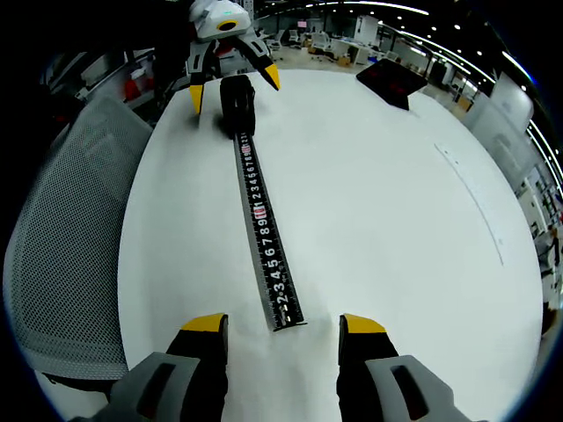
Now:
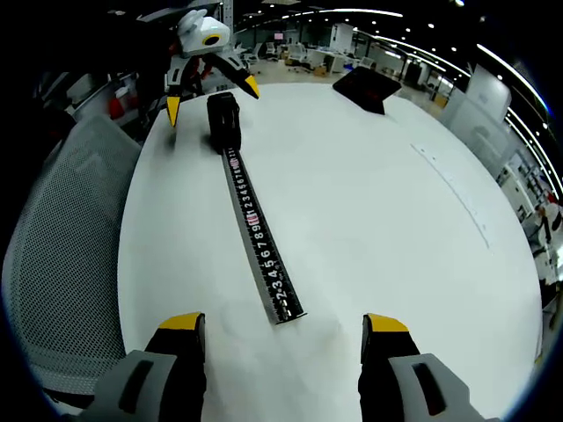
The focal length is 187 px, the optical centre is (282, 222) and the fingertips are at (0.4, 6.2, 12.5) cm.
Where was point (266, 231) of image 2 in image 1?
[273, 227]
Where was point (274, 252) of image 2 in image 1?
[279, 251]
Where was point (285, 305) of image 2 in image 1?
[285, 310]
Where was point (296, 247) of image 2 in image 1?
[303, 246]
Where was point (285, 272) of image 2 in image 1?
[289, 275]
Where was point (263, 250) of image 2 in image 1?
[268, 247]
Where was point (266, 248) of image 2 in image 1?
[272, 246]
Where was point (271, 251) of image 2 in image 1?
[276, 250]
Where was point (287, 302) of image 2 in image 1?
[287, 308]
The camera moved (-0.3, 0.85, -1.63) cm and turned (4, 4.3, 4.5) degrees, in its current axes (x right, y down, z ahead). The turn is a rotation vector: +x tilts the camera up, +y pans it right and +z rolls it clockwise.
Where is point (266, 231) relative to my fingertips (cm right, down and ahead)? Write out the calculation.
Same point in image 1: (273, 227)
Lens distortion: small
Corrected for the turn = (273, 227) rotated by (-4, -4.3, -4.5) degrees = (260, 241)
Shift in y = 241 − 231 = 10 px
Pixels from centre = 241 − 222 = 19 px
Depth = (focal length × move down − pixels from centre × move ahead) / shift = (187 × 0.85 − 19 × (-1.63)) / 10 = (158.95 − (-30.97)) / 10 = 189.92 / 10 = 19.0 cm
Right of the camera = (x − centre x) × depth / focal length = (266 − 282) × 19.0 / 187 = -1.6 cm
Down from the camera = (y − centre y) × depth / focal length = (231 − 222) × 19.0 / 187 = 0.9 cm
From the fingertips = (right, down, depth) − fingertips = (-1.6, 0.9, 19.0) − (0.4, 6.2, 12.5) = (-2.0, -5.3, 6.5) cm
Would closing now pinch that exact spot? no
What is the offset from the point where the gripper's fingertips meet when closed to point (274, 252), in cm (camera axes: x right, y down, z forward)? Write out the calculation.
Same point in image 1: (279, 251)
Lens distortion: small
Corrected for the turn = (279, 251) rotated by (-4, -4.3, -4.5) degrees = (268, 265)
Shift in y = 265 − 252 = 13 px
Pixels from centre = 265 − 222 = 43 px
Depth = (focal length × move down − pixels from centre × move ahead) / shift = (187 × 0.85 − 43 × (-1.63)) / 13 = (158.95 − (-70.09)) / 13 = 229.04 / 13 = 17.6 cm
Right of the camera = (x − centre x) × depth / focal length = (274 − 282) × 17.6 / 187 = -0.8 cm
Down from the camera = (y − centre y) × depth / focal length = (252 − 222) × 17.6 / 187 = 2.8 cm
From the fingertips = (right, down, depth) − fingertips = (-0.8, 2.8, 17.6) − (0.4, 6.2, 12.5) = (-1.2, -3.4, 5.1) cm
Would closing now pinch that exact spot? no
